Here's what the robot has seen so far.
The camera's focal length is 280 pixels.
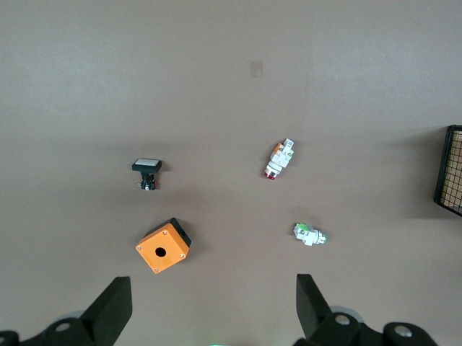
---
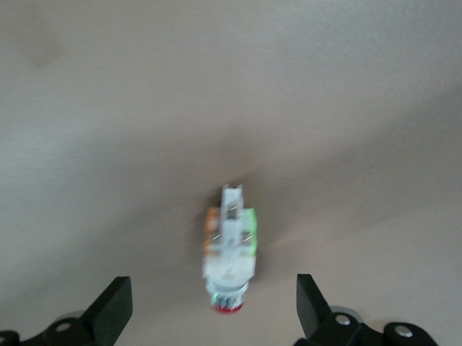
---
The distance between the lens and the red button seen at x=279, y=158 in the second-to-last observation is 0.527 m.
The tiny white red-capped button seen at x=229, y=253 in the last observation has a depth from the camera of 0.170 m.
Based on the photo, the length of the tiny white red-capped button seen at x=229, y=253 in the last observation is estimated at 0.083 m.
